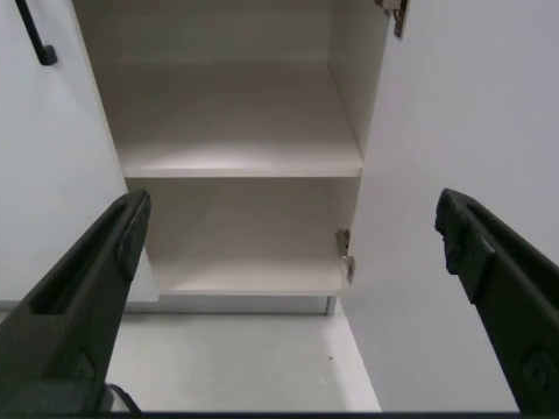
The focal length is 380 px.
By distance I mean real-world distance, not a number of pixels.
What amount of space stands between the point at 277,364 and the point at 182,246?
1.028ft

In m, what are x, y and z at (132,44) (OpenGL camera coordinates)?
(-0.341, 0.380, -0.864)

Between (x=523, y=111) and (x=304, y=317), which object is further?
(x=304, y=317)

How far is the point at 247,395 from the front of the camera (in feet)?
2.364

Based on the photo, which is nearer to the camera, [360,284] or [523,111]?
[523,111]

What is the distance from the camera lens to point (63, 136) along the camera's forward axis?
20.30 inches

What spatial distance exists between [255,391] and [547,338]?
73.1 centimetres

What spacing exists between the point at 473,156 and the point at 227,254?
22.05 inches

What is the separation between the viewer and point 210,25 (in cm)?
84.0

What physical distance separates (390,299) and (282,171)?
9.35 inches

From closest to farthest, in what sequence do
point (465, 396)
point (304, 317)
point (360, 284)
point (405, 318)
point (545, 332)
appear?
1. point (545, 332)
2. point (465, 396)
3. point (405, 318)
4. point (360, 284)
5. point (304, 317)

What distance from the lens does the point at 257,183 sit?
916 mm

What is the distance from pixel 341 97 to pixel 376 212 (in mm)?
295

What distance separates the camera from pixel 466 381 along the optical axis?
368 millimetres

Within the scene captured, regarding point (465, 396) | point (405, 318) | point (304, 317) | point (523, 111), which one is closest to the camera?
point (523, 111)

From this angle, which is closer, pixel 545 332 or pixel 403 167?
pixel 545 332

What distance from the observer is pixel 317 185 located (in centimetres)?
92.0

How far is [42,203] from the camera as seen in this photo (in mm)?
592

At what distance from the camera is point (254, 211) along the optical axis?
0.871m

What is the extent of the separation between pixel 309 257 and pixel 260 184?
22.9 cm

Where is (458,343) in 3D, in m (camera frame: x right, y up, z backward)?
(0.172, -0.130, -0.372)

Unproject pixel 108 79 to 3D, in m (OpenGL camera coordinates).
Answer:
(-0.372, 0.282, -0.812)

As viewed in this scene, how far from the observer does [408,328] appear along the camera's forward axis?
477 mm
